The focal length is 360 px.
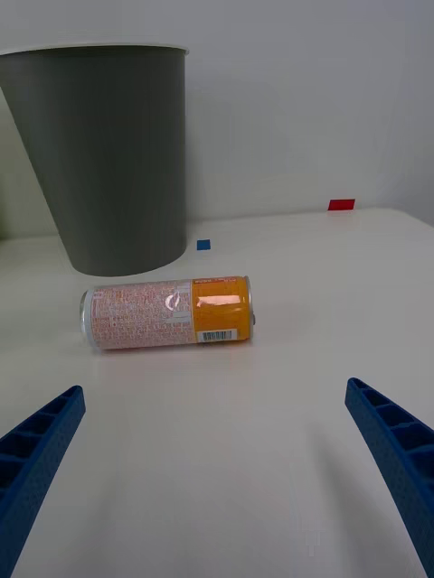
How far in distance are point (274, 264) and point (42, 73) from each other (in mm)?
299

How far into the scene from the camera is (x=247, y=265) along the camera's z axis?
42.9 cm

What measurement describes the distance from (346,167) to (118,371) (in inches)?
19.37

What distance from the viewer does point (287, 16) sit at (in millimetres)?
462

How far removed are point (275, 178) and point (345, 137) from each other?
0.404 ft

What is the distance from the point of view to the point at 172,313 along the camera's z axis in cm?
27.1

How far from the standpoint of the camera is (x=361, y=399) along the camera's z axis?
13.4cm

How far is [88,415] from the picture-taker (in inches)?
9.30

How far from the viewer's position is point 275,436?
0.21m

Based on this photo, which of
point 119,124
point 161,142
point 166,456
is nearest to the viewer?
point 166,456

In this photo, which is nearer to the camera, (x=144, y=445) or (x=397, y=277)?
(x=144, y=445)

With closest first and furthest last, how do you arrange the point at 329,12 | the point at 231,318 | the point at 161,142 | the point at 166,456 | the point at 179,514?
the point at 179,514 → the point at 166,456 → the point at 231,318 → the point at 161,142 → the point at 329,12

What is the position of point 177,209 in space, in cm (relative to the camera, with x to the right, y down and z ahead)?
(-4.7, -9.8, 43.5)

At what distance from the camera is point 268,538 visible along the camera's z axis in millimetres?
165

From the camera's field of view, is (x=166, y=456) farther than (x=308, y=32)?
No

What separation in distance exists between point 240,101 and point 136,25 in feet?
0.54

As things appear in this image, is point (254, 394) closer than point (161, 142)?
Yes

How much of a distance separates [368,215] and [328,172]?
96 mm

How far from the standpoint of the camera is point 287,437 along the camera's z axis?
0.699 feet

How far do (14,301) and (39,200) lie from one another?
229 millimetres

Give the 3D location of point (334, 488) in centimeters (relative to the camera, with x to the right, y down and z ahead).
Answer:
(6.2, 10.4, 18.4)

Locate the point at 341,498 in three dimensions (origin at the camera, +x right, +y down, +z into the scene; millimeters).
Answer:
(64, 107, 179)

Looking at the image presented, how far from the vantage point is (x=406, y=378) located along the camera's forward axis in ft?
0.82
